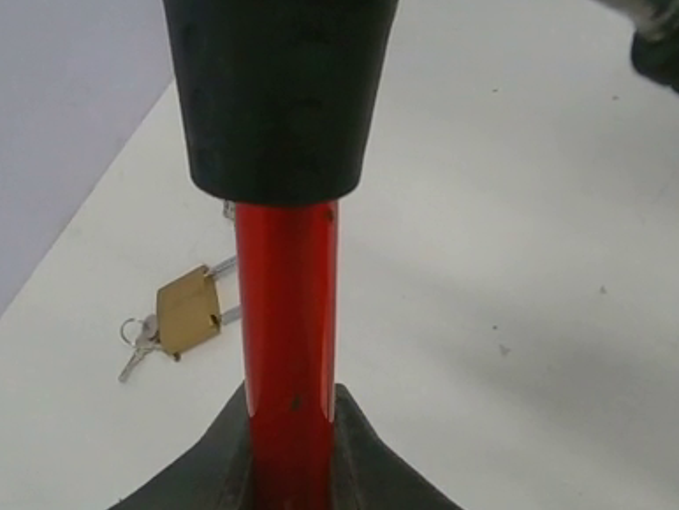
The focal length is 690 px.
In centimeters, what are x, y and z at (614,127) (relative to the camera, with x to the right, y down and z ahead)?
(16.3, -7.5, 42.0)

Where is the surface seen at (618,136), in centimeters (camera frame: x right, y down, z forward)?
(16.4, -6.9, 41.6)

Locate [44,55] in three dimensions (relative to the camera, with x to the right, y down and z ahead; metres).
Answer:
(-0.244, -0.165, 0.568)

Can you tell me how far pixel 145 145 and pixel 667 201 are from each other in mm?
442

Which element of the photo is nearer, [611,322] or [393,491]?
[393,491]

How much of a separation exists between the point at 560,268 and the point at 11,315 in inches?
18.74

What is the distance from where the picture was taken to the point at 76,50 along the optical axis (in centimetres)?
58.5

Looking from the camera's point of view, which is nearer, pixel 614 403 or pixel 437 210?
pixel 614 403

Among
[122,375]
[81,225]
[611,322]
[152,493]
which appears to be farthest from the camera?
[81,225]

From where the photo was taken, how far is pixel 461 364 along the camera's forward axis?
0.389 metres

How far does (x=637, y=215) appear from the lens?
1.267ft

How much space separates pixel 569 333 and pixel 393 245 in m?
0.129

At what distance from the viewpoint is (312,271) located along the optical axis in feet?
0.283

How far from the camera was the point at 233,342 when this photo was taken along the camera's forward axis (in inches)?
18.63

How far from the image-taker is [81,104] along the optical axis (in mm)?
604

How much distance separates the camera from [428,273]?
428 millimetres

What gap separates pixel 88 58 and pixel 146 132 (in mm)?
80

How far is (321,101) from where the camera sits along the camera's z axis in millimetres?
74

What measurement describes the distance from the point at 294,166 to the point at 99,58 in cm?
58.7

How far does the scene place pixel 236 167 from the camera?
0.077m

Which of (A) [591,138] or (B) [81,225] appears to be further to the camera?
(B) [81,225]

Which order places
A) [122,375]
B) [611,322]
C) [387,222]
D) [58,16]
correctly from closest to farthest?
[611,322] < [387,222] < [122,375] < [58,16]

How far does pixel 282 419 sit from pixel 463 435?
0.292 metres
